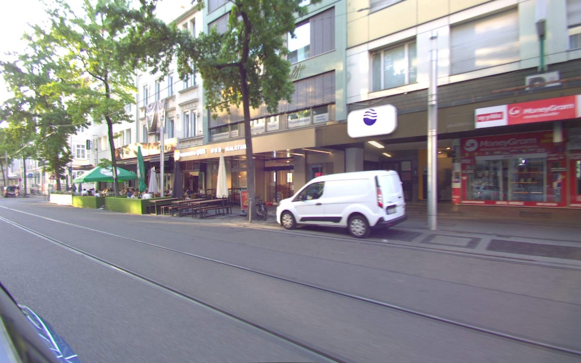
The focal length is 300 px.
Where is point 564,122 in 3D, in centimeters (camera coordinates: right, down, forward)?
(753, -151, 816)

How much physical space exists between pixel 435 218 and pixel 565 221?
12.0 ft

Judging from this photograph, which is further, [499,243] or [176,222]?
[176,222]

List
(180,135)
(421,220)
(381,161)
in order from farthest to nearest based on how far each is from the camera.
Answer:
(180,135) > (381,161) > (421,220)

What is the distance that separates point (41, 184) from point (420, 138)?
216ft

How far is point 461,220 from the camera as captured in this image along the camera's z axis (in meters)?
10.4

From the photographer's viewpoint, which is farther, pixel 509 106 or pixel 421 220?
pixel 421 220

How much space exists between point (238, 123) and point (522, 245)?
16.1 m

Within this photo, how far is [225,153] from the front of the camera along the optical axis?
54.6 feet

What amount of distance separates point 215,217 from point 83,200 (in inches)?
615

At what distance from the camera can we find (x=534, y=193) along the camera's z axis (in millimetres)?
10082

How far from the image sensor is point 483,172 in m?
11.3

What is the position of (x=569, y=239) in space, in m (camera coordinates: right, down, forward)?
(6.84, 1.39, 7.28)

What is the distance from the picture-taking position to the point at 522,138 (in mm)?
10284

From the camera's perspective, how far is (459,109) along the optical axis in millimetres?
9308

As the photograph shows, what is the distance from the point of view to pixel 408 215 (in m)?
8.79

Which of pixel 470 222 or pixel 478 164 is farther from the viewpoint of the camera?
pixel 478 164

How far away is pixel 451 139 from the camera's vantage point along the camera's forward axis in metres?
12.1

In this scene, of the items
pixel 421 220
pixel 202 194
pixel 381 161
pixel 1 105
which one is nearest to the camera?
pixel 421 220

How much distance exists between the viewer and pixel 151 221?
13167mm

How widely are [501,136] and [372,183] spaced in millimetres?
6016

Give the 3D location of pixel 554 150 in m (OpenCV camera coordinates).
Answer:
(8.67, -0.95, 9.74)

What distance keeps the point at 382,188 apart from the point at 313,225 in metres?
2.50
